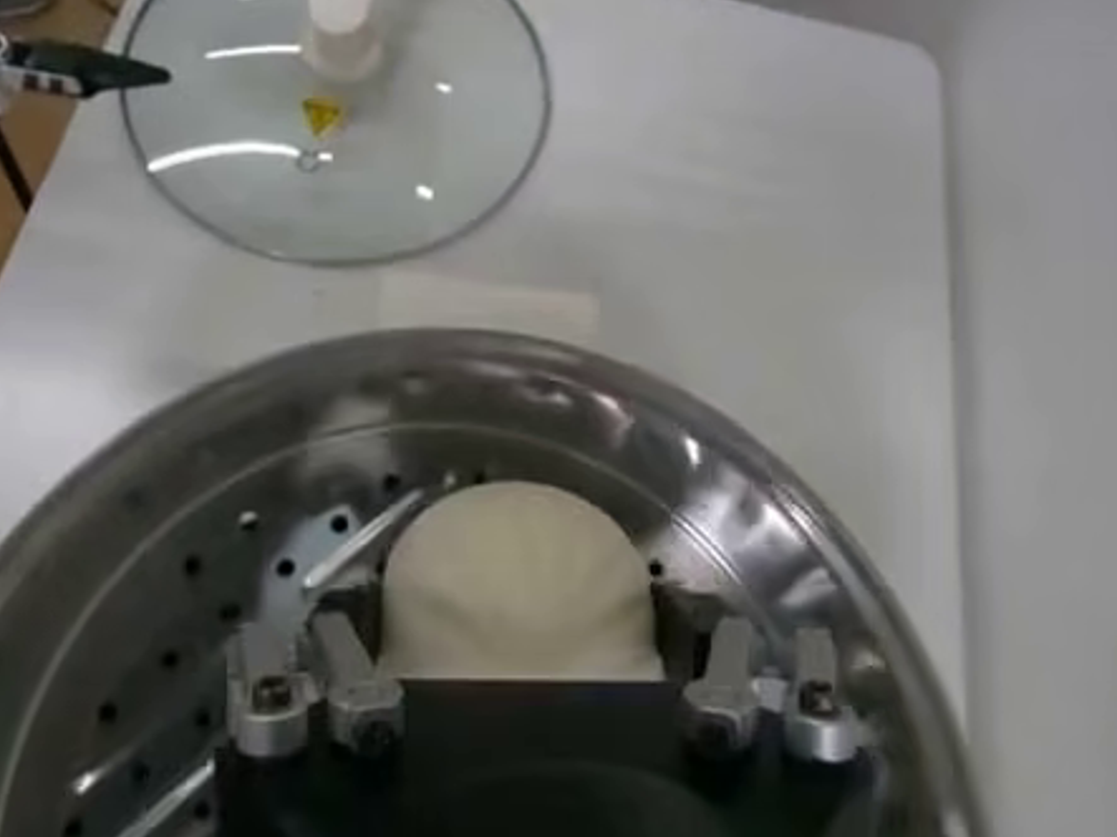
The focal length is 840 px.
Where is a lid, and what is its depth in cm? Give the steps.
Location: (336, 172)
Edges: (124, 102), (548, 102)
Apparent size = 548 - 124 = 424 px
Real size ≈ 27.7 cm
Distance = focal length × real size / apparent size = 840 × 27.7 / 424 = 54.9 cm
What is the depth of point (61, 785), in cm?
26.5
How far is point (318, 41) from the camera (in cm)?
51.6
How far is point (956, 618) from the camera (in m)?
0.477
